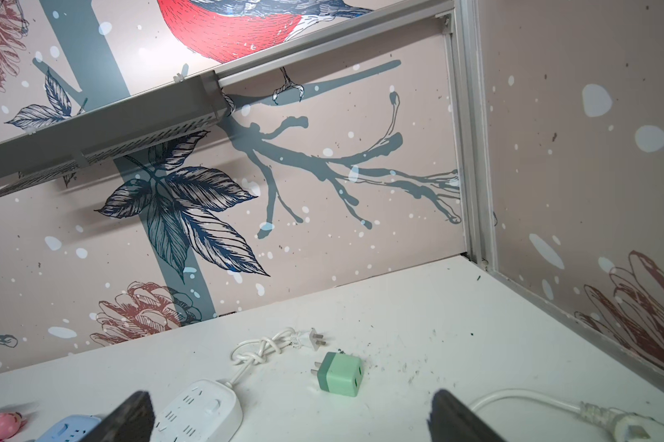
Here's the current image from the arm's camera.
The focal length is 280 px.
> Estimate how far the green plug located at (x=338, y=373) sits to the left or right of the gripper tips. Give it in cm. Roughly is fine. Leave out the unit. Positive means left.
-6
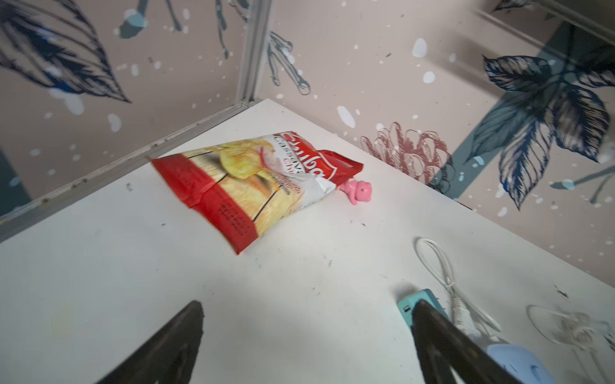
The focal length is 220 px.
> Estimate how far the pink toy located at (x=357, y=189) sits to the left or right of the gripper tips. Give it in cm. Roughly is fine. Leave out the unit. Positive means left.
-10
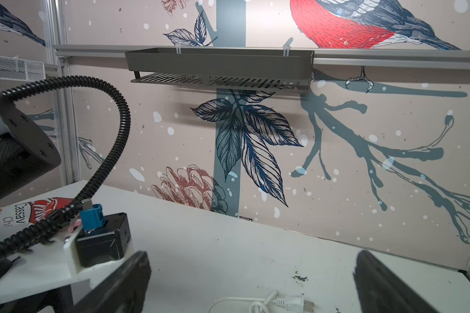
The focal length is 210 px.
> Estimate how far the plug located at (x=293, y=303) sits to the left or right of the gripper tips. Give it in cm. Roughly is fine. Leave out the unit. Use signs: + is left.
-7
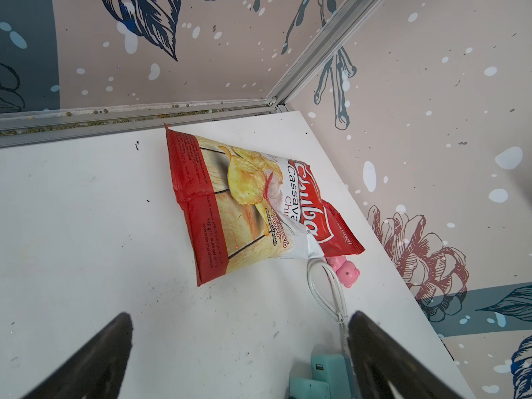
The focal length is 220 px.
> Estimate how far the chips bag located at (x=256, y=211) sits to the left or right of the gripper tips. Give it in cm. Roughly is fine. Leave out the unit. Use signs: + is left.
-2
